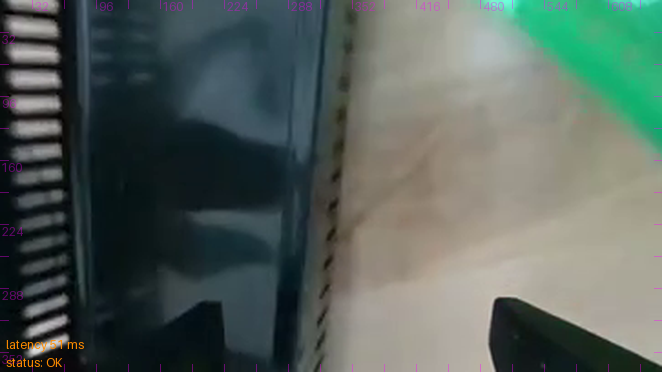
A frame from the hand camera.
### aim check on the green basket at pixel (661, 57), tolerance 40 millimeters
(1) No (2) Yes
(1)

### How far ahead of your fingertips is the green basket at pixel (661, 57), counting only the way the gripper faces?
17 millimeters.

